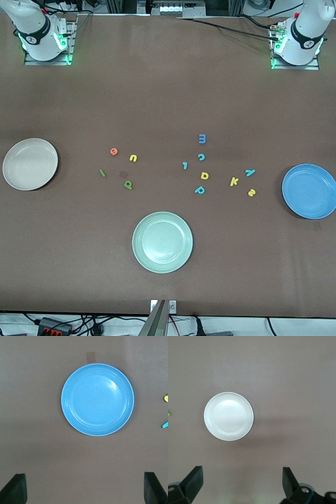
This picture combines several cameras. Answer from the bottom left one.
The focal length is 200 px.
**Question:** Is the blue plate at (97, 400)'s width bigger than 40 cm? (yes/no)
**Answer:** no

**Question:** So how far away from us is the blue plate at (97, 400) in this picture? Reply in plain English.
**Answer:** From the lens, the blue plate at (97, 400) is about 557 mm away.

